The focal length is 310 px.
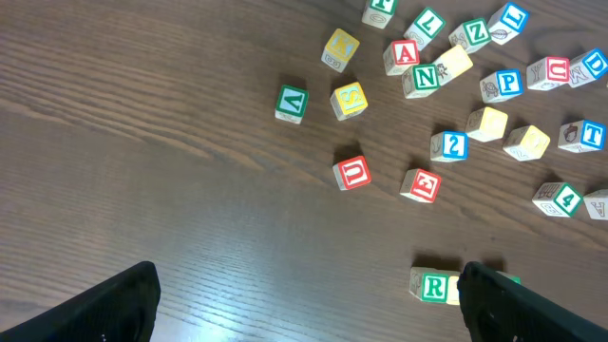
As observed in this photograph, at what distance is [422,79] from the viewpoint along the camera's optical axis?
0.35 m

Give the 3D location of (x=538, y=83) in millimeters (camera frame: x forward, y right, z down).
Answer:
(379, 287, -109)

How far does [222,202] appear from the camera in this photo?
34.5 centimetres

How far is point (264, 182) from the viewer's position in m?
0.35

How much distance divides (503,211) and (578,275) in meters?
0.12

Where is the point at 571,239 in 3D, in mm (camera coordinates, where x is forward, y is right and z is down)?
(384, 333, 86)

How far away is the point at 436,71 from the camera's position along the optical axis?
0.35 meters

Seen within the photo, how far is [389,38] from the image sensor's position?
15.02 inches

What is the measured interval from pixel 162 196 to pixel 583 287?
0.52 m

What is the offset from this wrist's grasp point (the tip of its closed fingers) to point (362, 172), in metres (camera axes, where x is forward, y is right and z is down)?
(0.238, 0.061, -0.033)

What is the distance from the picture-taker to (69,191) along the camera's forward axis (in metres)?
0.33

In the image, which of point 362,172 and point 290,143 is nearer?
point 362,172

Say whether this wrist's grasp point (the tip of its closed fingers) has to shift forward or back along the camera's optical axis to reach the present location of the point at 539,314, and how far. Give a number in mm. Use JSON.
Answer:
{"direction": "back", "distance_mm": 31}

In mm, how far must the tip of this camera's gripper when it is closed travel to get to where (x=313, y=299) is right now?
275

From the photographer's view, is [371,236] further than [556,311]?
Yes

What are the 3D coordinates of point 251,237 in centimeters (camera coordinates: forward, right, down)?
(34.5, -6.2, 7.4)

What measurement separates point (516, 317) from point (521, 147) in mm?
356

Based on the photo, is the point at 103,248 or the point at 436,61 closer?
the point at 103,248

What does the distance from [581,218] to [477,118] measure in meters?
0.19

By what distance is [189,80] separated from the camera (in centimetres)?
35.3

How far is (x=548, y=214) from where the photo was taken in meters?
0.38

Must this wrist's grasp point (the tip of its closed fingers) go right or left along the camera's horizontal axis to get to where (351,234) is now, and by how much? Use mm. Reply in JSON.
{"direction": "right", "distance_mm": 52}

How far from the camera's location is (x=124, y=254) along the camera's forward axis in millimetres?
330

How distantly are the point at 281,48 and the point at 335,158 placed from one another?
0.14 metres

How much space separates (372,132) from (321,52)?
4.50 inches
